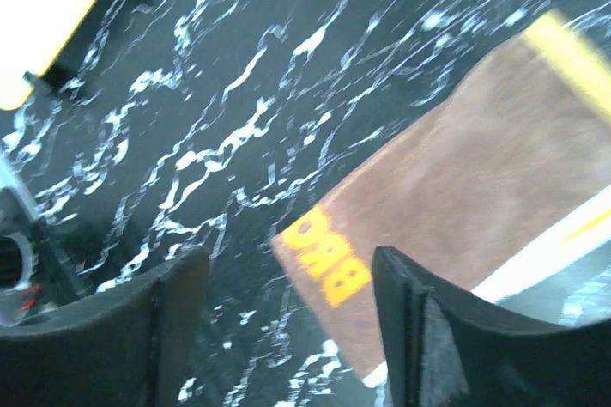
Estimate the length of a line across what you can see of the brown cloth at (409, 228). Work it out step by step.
Real size ≈ 22.7 cm
Opposite edges: (311, 306), (578, 96)
Apparent size = √((578 - 311)² + (306 - 96)²) = 340 px
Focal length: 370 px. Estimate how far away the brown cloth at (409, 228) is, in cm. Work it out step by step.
Distance from the camera = focal length × real size / apparent size = 370 × 22.7 / 340 = 24.7 cm
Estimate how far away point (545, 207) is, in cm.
23.1
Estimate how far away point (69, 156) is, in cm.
43.0
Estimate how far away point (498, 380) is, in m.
0.06
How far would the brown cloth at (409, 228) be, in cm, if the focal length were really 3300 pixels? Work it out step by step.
Distance from the camera = focal length × real size / apparent size = 3300 × 22.7 / 340 = 220.3 cm
